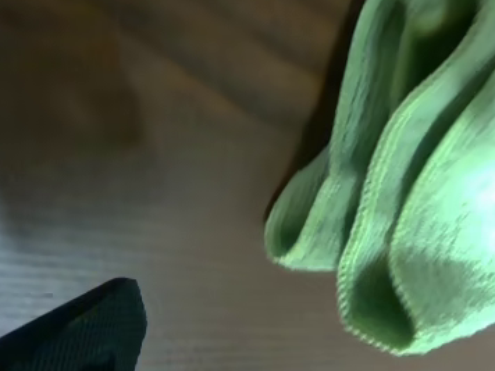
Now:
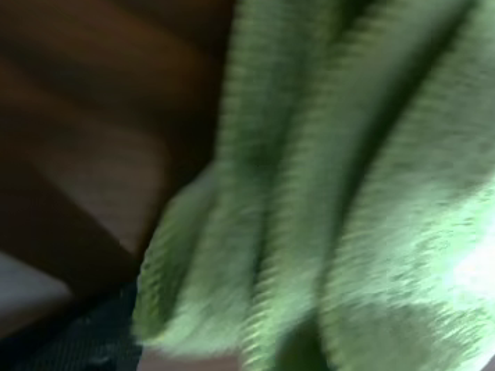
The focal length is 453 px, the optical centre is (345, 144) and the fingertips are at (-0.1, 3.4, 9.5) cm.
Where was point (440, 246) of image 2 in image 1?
[475, 220]
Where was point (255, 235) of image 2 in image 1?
[350, 199]
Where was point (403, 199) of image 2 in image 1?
[449, 183]
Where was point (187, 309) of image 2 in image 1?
[301, 241]
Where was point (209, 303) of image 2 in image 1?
[315, 240]
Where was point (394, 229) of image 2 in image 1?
[441, 203]
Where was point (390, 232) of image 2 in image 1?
[438, 205]
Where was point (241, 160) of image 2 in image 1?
[344, 150]
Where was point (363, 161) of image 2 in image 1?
[424, 157]
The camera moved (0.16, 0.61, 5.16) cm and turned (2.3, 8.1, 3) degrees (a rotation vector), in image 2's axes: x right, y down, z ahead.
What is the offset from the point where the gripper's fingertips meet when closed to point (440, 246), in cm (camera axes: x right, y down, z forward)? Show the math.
Same point in image 1: (475, 220)
Lens distortion: small
Corrected for the turn = (475, 220) rotated by (-2.3, -8.1, -3) degrees = (413, 231)
Parallax in x = 413 - 440 = -27 px
Pixels from centre = 413 - 345 = 68 px
Depth = (focal length * move right - pixels from centre * move ahead) / parallax = (453 * 0.16 - 68 * 5.16) / (-27) = (72.48 - 350.88) / (-27) = -278.4 / (-27) = 10.3 cm
Right of the camera = (x - centre x) * depth / focal length = (440 - 345) * 10.3 / 453 = 2.2 cm
Down from the camera = (y - centre y) * depth / focal length = (246 - 144) * 10.3 / 453 = 2.3 cm
From the fingertips = (right, down, depth) - fingertips = (2.2, 2.3, 10.3) - (-0.1, 3.4, 9.5) = (2.3, -1.1, 0.8) cm
Between the fingers? maybe
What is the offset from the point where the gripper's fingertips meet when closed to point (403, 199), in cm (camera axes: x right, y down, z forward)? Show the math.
Same point in image 1: (449, 183)
Lens distortion: small
Corrected for the turn = (449, 183) rotated by (-2.3, -8.1, -3) degrees = (386, 197)
Parallax in x = 386 - 403 = -17 px
Pixels from centre = 386 - 345 = 41 px
Depth = (focal length * move right - pixels from centre * move ahead) / parallax = (453 * 0.16 - 41 * 5.16) / (-17) = (72.48 - 211.56) / (-17) = -139.08 / (-17) = 8.2 cm
Right of the camera = (x - centre x) * depth / focal length = (403 - 345) * 8.2 / 453 = 1.0 cm
Down from the camera = (y - centre y) * depth / focal length = (199 - 144) * 8.2 / 453 = 1.0 cm
From the fingertips = (right, down, depth) - fingertips = (1.0, 1.0, 8.2) - (-0.1, 3.4, 9.5) = (1.1, -2.4, -1.3) cm
Between the fingers? no
